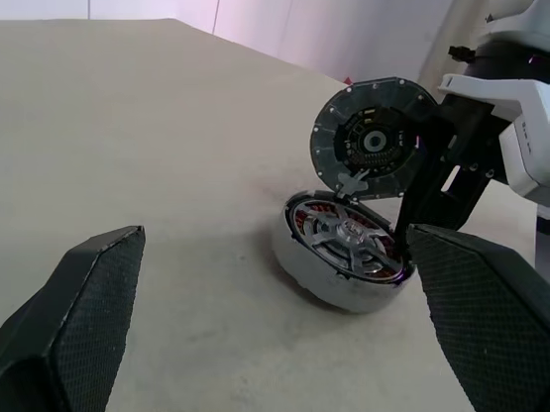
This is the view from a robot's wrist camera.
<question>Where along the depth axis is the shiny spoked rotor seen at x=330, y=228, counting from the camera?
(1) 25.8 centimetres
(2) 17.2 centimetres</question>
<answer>(1) 25.8 centimetres</answer>
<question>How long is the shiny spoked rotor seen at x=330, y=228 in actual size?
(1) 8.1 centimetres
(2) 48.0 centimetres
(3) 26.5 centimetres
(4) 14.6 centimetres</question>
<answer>(1) 8.1 centimetres</answer>
